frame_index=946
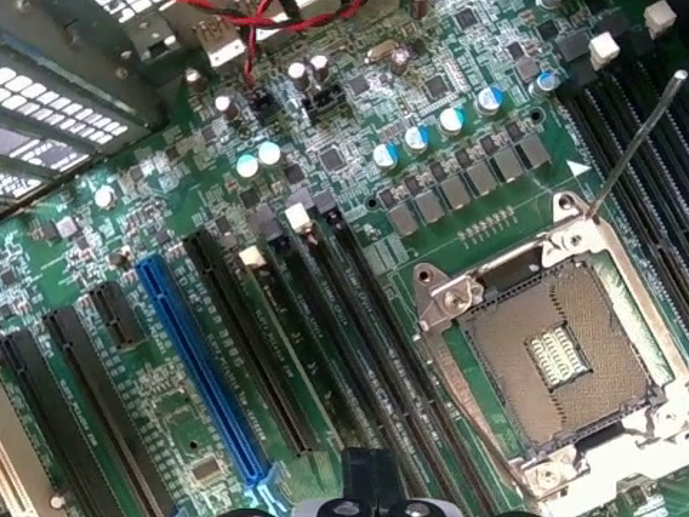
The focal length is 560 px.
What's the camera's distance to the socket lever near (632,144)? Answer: 15.7 centimeters
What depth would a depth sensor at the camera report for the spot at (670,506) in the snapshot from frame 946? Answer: 20.5 centimeters
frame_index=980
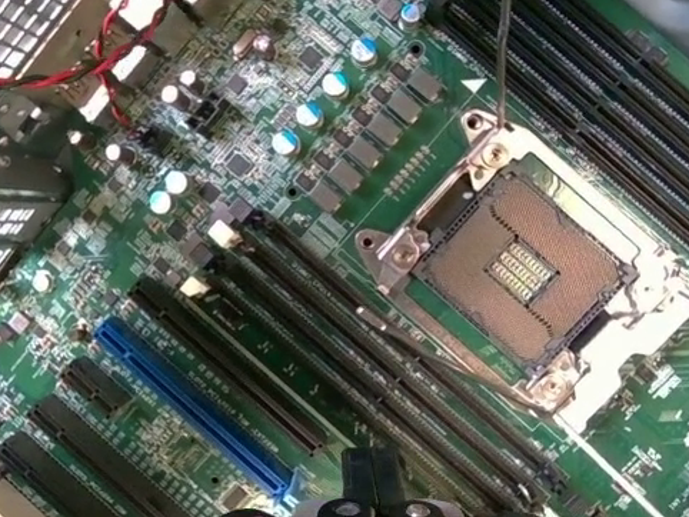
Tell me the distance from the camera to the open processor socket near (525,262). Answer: 20.2 centimeters
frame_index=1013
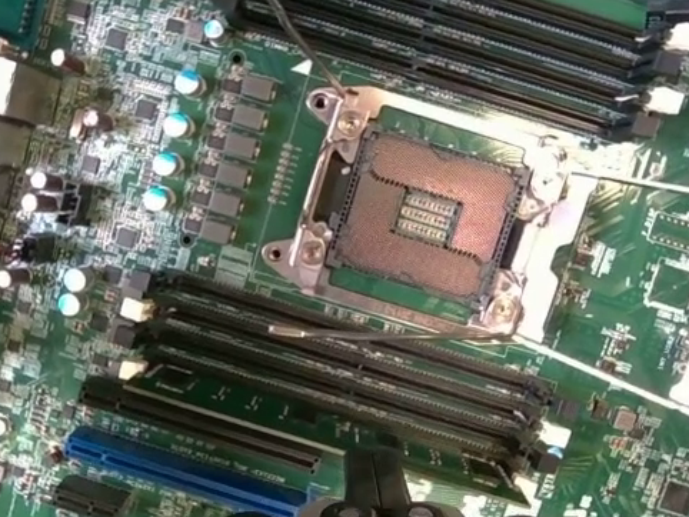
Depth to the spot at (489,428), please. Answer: 20.6 centimeters
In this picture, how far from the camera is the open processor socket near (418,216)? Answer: 20.1 centimeters
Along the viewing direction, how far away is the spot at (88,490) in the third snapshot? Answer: 20.6 centimeters
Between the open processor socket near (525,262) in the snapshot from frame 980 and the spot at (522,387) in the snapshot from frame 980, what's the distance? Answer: 4.5 centimeters
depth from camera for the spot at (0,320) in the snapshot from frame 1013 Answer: 20.5 centimeters
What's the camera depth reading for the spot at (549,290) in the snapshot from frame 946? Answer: 20.4 centimeters
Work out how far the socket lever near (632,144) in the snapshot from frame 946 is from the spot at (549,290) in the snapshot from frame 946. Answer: 6.4 centimeters
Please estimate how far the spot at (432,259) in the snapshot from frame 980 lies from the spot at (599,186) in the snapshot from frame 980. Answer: 6.4 centimeters
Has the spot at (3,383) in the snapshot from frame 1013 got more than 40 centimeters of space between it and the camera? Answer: no
